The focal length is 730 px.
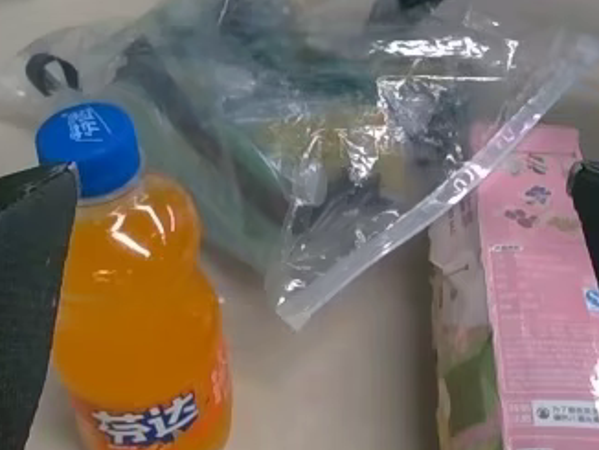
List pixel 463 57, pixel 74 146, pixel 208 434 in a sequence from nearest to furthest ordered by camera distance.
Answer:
pixel 74 146
pixel 208 434
pixel 463 57

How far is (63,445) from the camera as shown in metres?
0.284

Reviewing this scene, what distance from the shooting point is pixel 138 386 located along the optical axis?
0.751 feet

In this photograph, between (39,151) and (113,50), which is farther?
(113,50)

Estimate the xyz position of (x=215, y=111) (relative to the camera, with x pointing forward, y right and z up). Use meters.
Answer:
(0.329, -0.038, 0.052)

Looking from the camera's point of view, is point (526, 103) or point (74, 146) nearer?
point (74, 146)

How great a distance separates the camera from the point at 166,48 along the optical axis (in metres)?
0.367

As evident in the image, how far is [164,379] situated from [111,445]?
0.139 feet

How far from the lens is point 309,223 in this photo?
300 mm

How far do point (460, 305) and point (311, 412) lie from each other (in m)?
0.072

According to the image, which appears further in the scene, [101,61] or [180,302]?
[101,61]

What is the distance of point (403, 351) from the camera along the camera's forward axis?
31.4cm

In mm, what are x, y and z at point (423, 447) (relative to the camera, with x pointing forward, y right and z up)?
(284, 46, -83)

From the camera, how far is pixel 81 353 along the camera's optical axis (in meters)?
0.218

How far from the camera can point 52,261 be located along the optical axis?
3.52 inches

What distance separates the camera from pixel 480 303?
0.271m

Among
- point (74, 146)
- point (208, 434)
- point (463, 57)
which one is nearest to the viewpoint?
point (74, 146)

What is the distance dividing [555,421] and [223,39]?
24.3 centimetres

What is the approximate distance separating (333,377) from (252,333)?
1.58 inches

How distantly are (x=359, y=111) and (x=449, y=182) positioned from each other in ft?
0.171

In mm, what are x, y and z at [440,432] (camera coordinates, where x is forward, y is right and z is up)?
(269, 49, -73)

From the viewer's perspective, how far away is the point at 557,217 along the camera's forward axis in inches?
11.68

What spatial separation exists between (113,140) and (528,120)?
208mm
